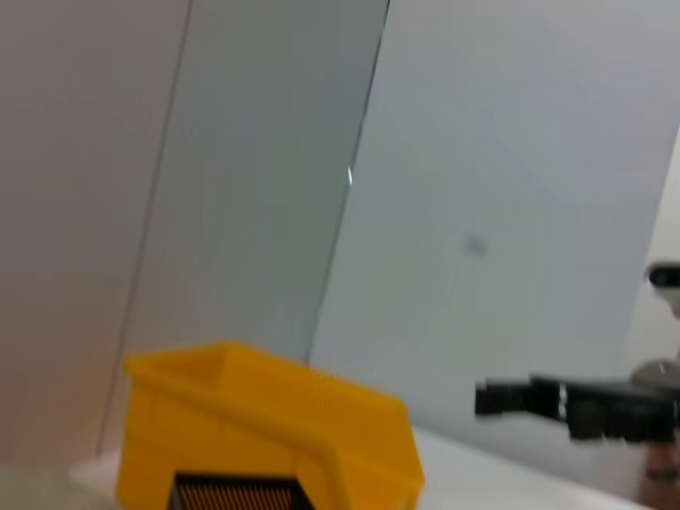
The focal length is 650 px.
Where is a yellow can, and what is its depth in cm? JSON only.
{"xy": [265, 425], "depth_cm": 44.0}
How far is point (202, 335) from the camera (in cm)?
69.1
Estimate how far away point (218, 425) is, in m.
0.456
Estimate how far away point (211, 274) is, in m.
0.678
